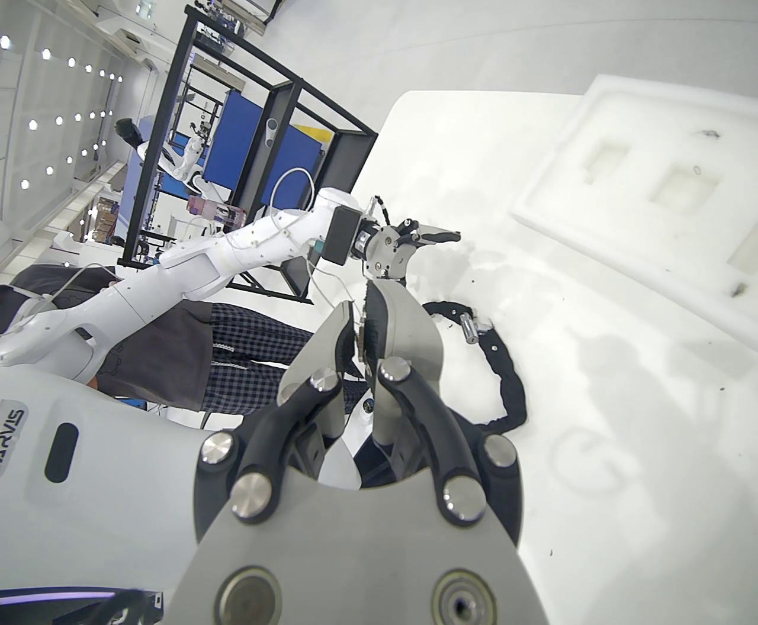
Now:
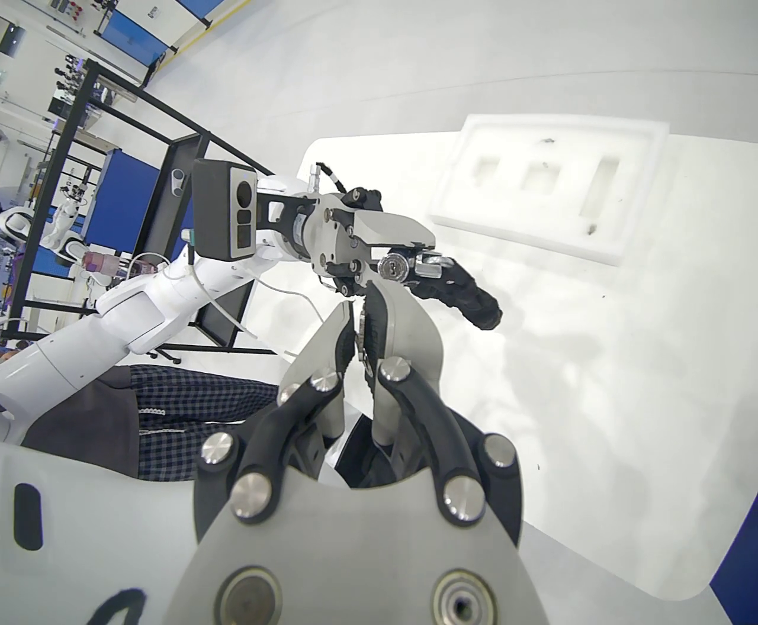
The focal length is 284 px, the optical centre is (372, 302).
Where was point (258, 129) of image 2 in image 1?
[368, 67]
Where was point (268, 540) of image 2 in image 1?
on the gripper
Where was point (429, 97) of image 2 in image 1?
[571, 33]
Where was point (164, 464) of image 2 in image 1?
[225, 392]
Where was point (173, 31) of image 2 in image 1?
out of view
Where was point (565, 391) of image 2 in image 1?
[619, 487]
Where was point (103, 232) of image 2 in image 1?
[219, 170]
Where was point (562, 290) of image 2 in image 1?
[666, 360]
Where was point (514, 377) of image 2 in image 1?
[560, 444]
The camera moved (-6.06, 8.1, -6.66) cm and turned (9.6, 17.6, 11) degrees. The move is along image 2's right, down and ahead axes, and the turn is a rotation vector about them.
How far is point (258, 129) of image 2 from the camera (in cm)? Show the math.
Same point in image 1: (368, 67)
Lens distortion: too large to triangulate
Estimated depth: about 213.6 cm
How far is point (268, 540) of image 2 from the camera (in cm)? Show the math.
Same point in image 1: it moves with the camera, so can't triangulate
Estimated depth: about 4.9 cm
